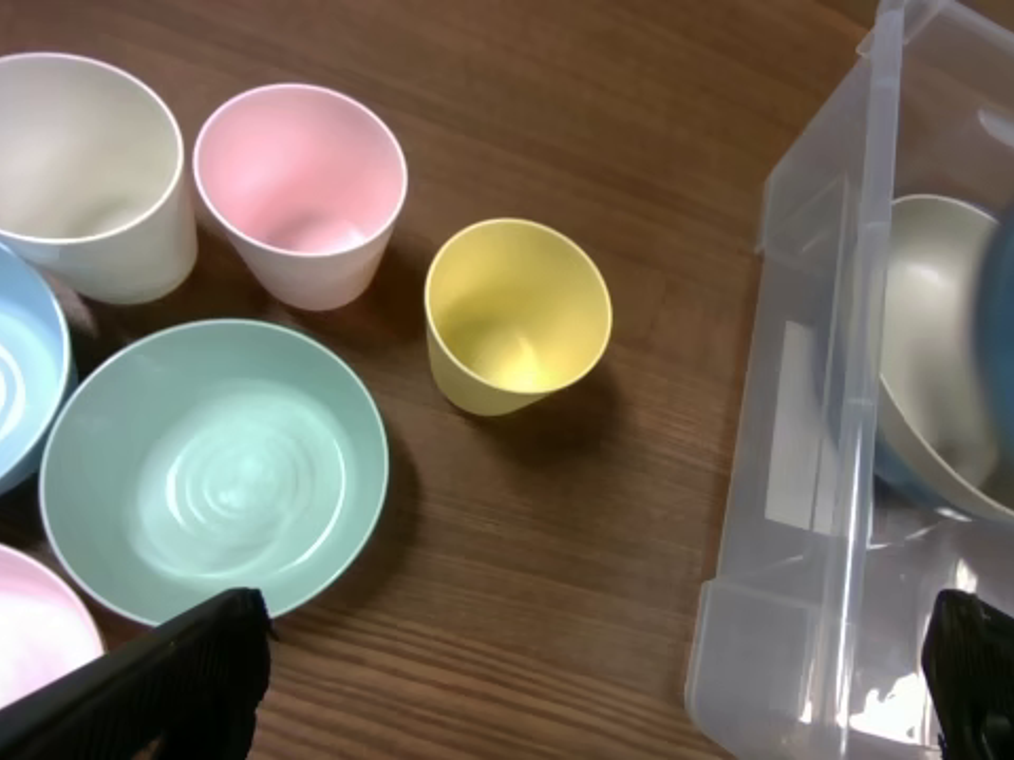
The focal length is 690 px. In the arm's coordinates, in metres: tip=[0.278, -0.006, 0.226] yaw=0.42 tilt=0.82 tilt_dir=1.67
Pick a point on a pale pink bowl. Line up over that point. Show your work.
Pale pink bowl: pixel (11, 632)
Going straight down, the gripper lands at: (430, 608)
Offset right in the image ~ -0.157 m
Offset up in the image ~ -0.010 m
Image right, in the arm's axes = (cos(yaw), sin(yaw)) = (cos(0.42), sin(0.42)) = (0.913, 0.408)
Image up, in the arm's axes = (-sin(yaw), cos(yaw)) = (-0.408, 0.913)
Move = offset right * image right + offset up * image up = -0.157 * (0.913, 0.408) + (-0.010) * (-0.408, 0.913) = (-0.139, -0.073) m
Target = tip + move = (0.278, -0.006) + (-0.139, -0.073) = (0.139, -0.079) m
Length of the move = sqrt((-0.139)**2 + (-0.073)**2) = 0.157 m
Lined up before moving (within 0.02 m)? 0.157 >= 0.02, so no
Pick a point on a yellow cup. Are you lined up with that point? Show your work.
Yellow cup: pixel (518, 296)
Going straight down, the gripper lands at: (430, 608)
Offset right in the image ~ 0.027 m
Offset up in the image ~ 0.146 m
Image right, in the arm's axes = (cos(yaw), sin(yaw)) = (cos(0.42), sin(0.42)) = (0.913, 0.408)
Image up, in the arm's axes = (-sin(yaw), cos(yaw)) = (-0.408, 0.913)
Move = offset right * image right + offset up * image up = 0.027 * (0.913, 0.408) + 0.146 * (-0.408, 0.913) = (-0.035, 0.144) m
Target = tip + move = (0.278, -0.006) + (-0.035, 0.144) = (0.243, 0.138) m
Length of the move = sqrt((-0.035)**2 + 0.144**2) = 0.148 m
Lined up (within 0.02 m)? 0.148 >= 0.02, so no
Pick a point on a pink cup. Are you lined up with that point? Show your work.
Pink cup: pixel (301, 167)
Going straight down, the gripper lands at: (430, 608)
Offset right in the image ~ -0.078 m
Offset up in the image ~ 0.190 m
Image right, in the arm's axes = (cos(yaw), sin(yaw)) = (cos(0.42), sin(0.42)) = (0.913, 0.408)
Image up, in the arm's axes = (-sin(yaw), cos(yaw)) = (-0.408, 0.913)
Move = offset right * image right + offset up * image up = -0.078 * (0.913, 0.408) + 0.190 * (-0.408, 0.913) = (-0.149, 0.142) m
Target = tip + move = (0.278, -0.006) + (-0.149, 0.142) = (0.129, 0.136) m
Length of the move = sqrt((-0.149)**2 + 0.142**2) = 0.206 m
Lined up (within 0.02 m)? 0.206 >= 0.02, so no
